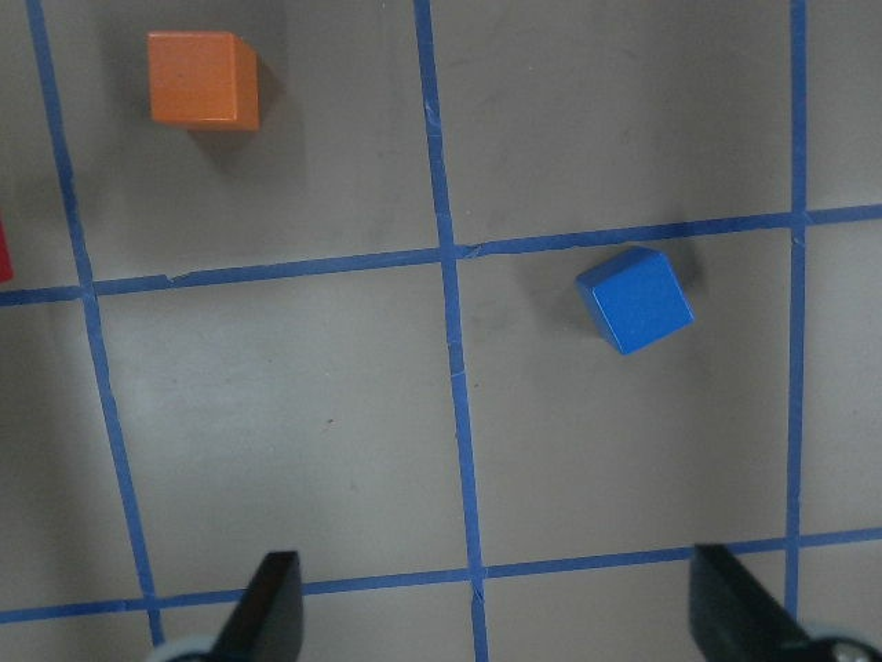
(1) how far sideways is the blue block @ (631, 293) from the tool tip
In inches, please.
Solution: Right 4.0in.
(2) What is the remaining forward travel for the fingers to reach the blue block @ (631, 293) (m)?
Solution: 0.234m.
